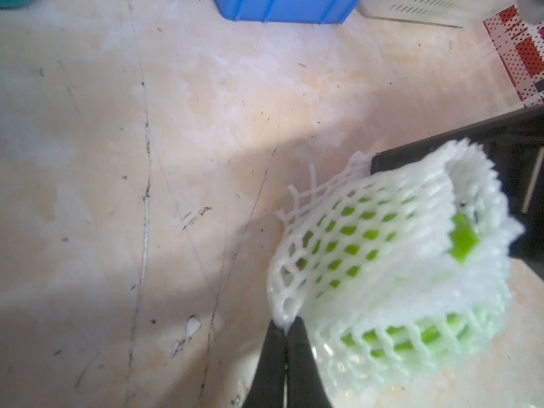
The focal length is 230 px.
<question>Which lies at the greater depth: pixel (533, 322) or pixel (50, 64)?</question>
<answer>pixel (533, 322)</answer>
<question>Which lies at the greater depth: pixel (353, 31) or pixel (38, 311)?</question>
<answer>pixel (353, 31)</answer>
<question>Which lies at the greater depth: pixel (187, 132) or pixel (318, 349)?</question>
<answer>pixel (187, 132)</answer>
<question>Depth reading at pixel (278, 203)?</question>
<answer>130 mm</answer>
